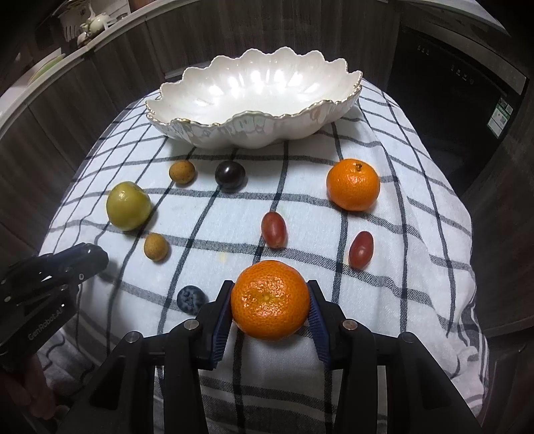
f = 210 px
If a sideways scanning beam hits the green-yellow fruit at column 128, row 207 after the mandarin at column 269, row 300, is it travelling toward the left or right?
left
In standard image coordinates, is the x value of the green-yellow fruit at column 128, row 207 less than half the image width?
yes
